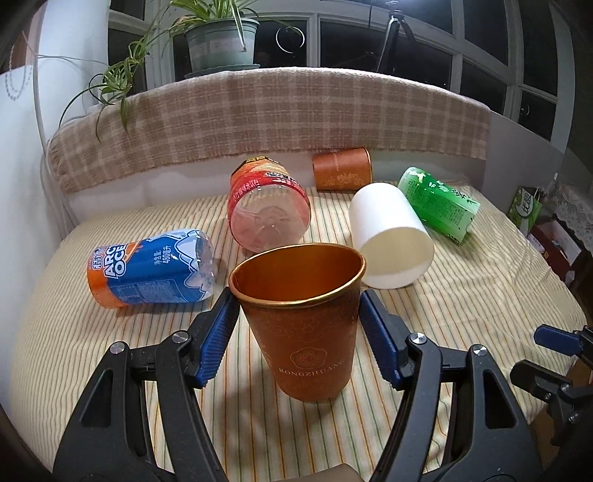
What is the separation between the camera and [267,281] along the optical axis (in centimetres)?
14.1

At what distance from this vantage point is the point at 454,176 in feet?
1.376

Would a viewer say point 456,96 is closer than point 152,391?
No

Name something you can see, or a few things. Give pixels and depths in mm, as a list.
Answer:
- white cup (389, 237): 172 mm
- orange cup (308, 319): 87 mm

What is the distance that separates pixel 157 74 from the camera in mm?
687

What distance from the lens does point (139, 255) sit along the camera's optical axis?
159 mm

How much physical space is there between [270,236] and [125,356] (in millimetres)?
184

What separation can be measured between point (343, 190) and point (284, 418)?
1.061ft

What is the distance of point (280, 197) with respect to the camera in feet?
0.694

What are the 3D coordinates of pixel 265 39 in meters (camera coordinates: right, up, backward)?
(-0.147, 0.907, -0.765)

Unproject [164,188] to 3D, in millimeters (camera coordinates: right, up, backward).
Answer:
(-232, 81, -344)

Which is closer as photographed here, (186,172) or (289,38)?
(186,172)

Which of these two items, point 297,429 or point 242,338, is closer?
point 297,429

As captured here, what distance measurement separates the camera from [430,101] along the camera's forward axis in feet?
1.005

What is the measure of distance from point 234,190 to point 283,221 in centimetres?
5.9

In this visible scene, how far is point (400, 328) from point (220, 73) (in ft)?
1.177

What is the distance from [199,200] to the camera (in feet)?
1.146

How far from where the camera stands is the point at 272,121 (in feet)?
1.010
